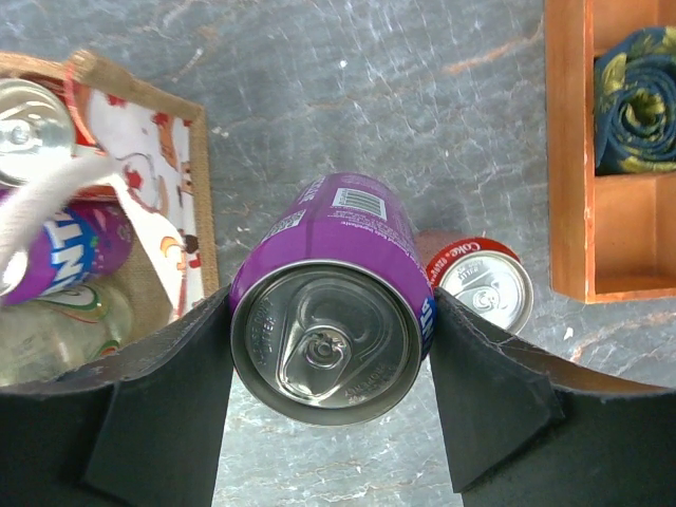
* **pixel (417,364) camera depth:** 11.7 centimetres.
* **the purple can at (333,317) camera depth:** 11.4 centimetres.
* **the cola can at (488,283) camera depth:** 22.4 centimetres.
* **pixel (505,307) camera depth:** 22.5 centimetres.
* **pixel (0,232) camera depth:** 10.8 centimetres.
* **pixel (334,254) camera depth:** 11.0 centimetres.
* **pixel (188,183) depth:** 31.4 centimetres.
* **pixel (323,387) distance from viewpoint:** 11.9 centimetres.
